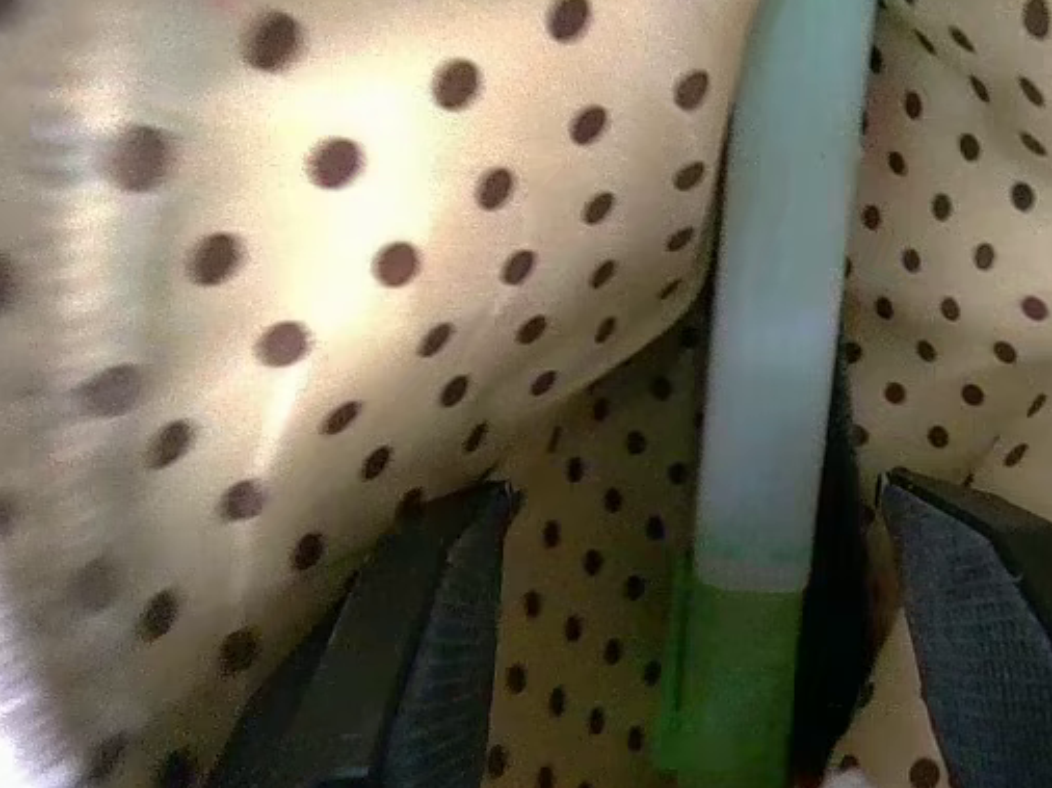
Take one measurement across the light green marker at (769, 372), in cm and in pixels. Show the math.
Real span ≈ 1.7 cm
Edge pixels: (708, 366), (832, 380)
Span in the image = √((832 - 708)² + (380 - 366)²) = 125 px
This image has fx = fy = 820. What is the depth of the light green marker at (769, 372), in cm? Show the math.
Depth = focal length × real span / span in the image = 820 × 1.7 / 125 = 11.2 cm
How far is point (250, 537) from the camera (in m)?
0.071
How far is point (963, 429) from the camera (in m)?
0.117
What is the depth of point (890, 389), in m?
0.124
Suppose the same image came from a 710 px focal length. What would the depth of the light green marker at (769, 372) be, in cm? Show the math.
Depth = focal length × real span / span in the image = 710 × 1.7 / 125 = 9.7 cm
